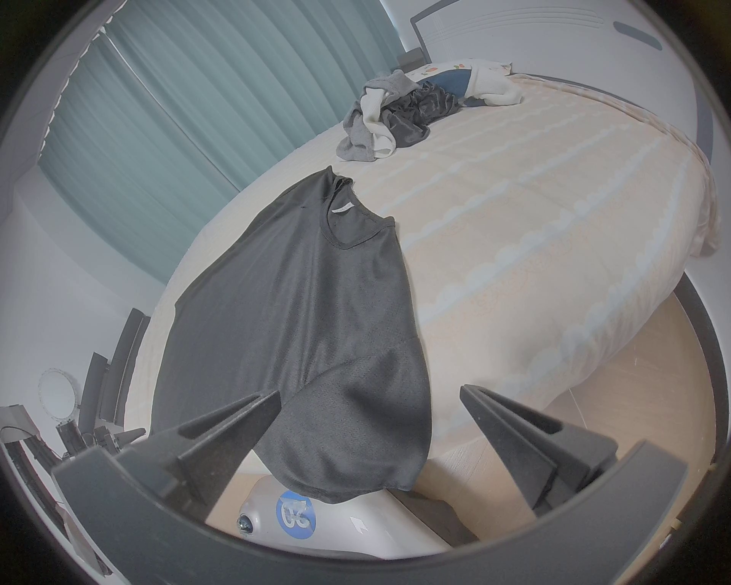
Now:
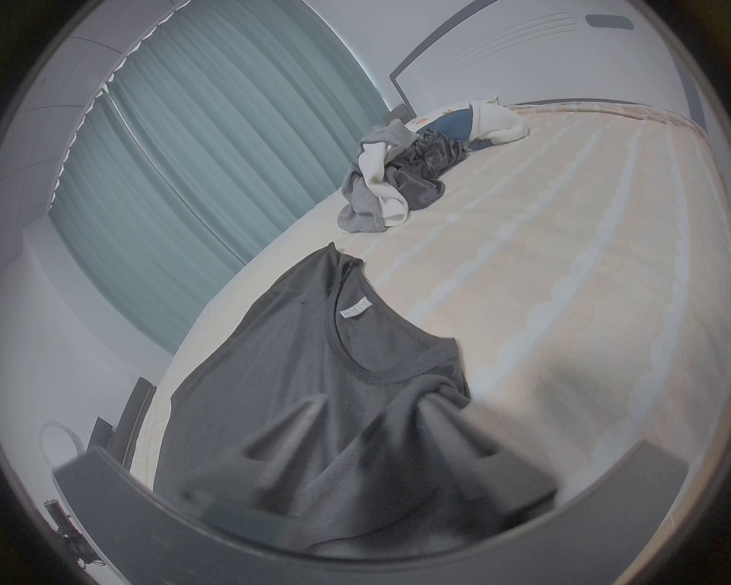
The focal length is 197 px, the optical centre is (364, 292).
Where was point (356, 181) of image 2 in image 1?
[356, 118]
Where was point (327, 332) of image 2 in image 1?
[321, 223]
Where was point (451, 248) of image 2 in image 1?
[415, 175]
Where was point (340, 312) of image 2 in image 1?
[332, 211]
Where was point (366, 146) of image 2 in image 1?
[368, 90]
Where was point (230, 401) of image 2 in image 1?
[239, 283]
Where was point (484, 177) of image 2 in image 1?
[462, 129]
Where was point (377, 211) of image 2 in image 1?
[370, 144]
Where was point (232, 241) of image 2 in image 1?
[228, 168]
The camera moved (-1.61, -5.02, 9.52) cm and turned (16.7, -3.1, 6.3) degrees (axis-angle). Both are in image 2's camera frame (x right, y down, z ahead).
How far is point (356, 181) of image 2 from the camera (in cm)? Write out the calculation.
Same point in image 1: (356, 118)
Lens distortion: too large to triangulate
Depth by eye ≈ 36.2 cm
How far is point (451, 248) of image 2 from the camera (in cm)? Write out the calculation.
Same point in image 1: (415, 175)
Lens distortion: too large to triangulate
Depth by eye ≈ 18.8 cm
